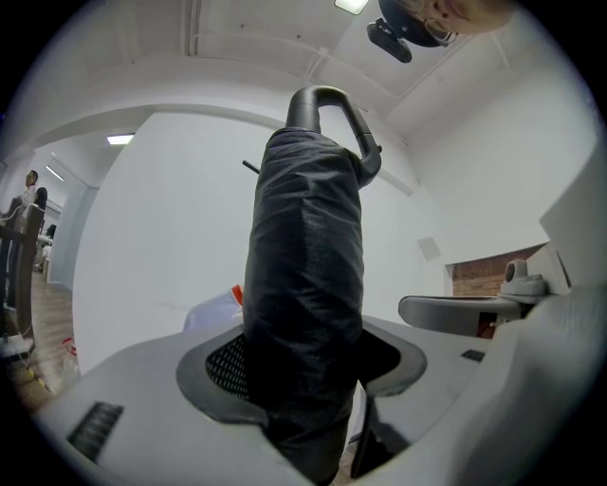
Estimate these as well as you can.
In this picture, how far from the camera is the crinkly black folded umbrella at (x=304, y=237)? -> 6.4 centimetres
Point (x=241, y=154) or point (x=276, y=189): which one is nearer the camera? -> point (x=276, y=189)
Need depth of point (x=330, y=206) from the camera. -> 7.0 centimetres
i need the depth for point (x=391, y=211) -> 105.2 centimetres
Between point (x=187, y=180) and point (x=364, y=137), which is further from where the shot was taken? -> point (x=187, y=180)
